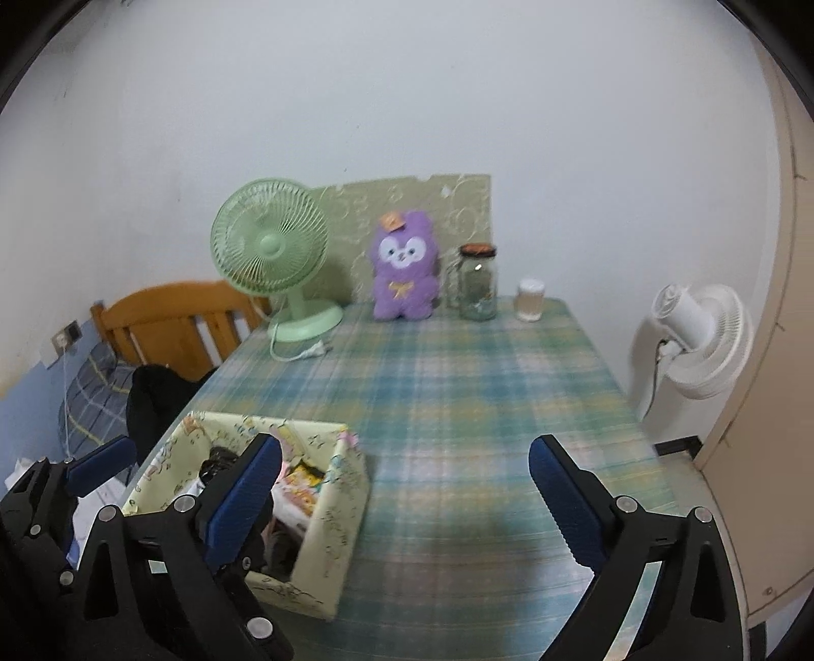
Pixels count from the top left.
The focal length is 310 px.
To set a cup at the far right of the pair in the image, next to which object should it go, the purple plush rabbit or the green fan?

The purple plush rabbit.

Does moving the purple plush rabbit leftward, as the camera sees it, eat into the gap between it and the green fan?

Yes.

